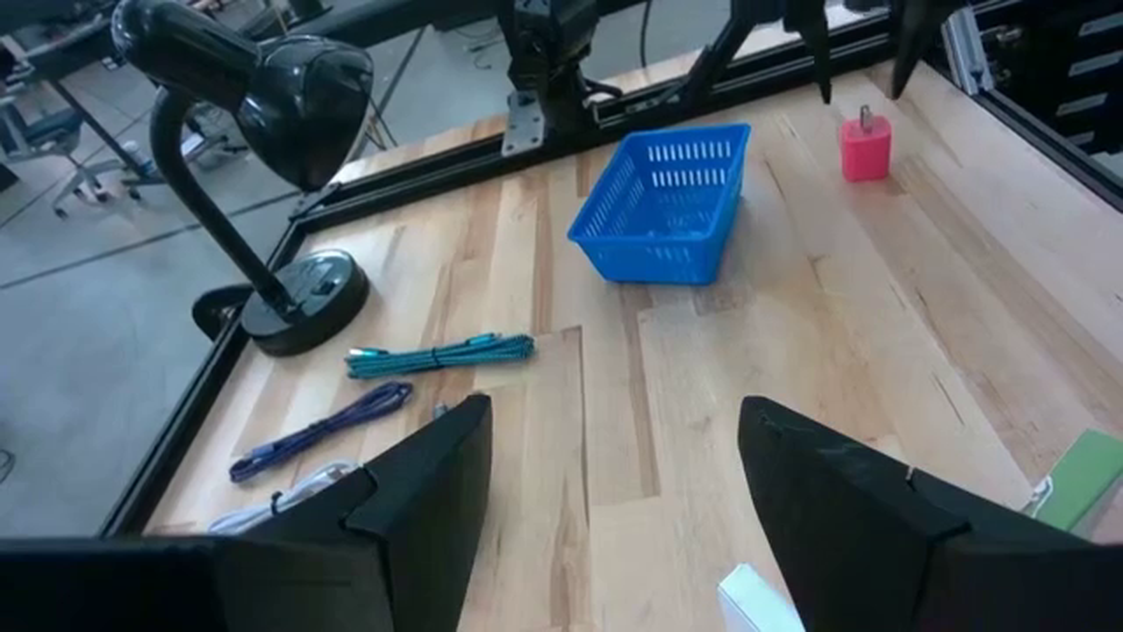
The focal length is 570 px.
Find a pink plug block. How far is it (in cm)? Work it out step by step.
Position in the image: (862, 146)
Edge pixels: (865, 106), (865, 181)
Size in the image = 181 - 106 = 75 px
Actual size ≈ 5.7 cm
Distance = focal length · actual size / size in the image = 570 · 5.7 / 75 = 43.3 cm
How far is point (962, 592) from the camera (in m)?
0.055
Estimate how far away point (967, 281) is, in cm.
35.5
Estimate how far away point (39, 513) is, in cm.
189.9
